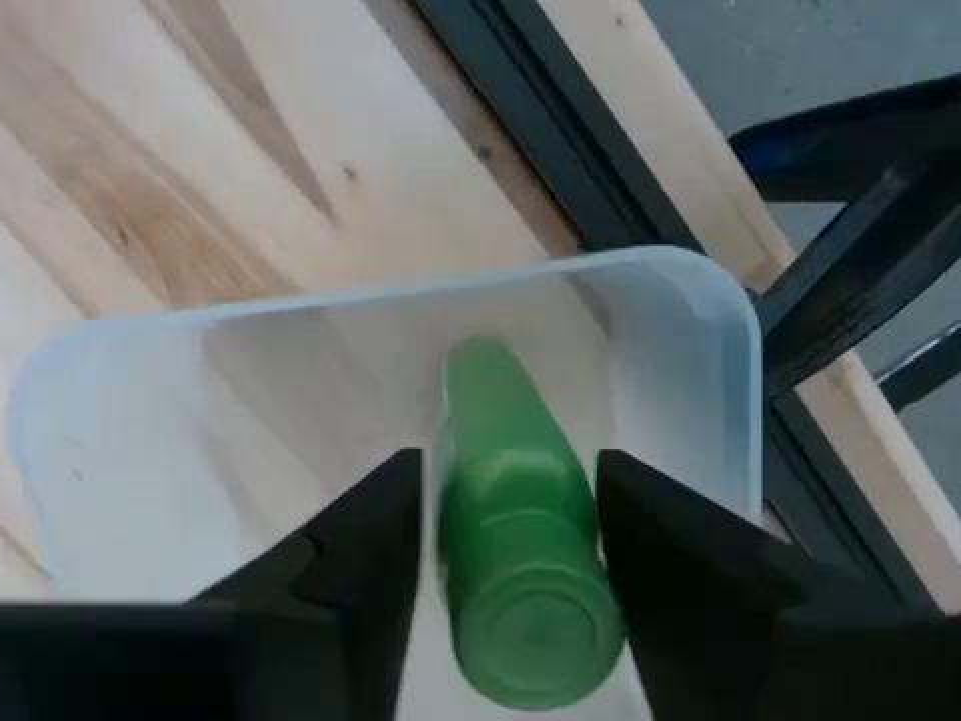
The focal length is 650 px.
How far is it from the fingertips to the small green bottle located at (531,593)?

About 3.1 cm.

